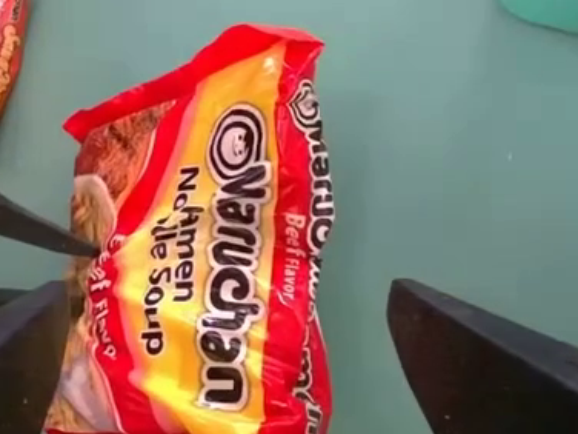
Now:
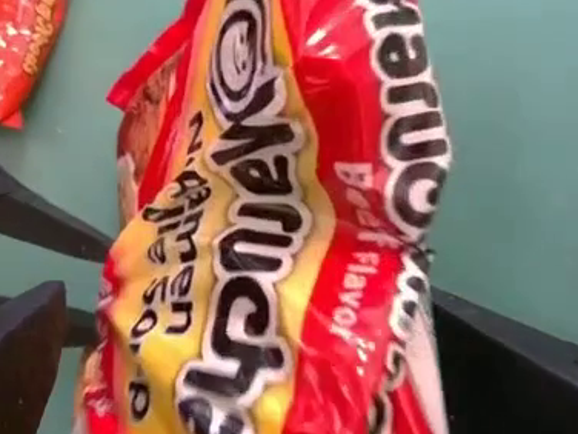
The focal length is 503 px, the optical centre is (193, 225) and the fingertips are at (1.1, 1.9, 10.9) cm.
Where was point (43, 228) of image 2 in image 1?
[31, 231]
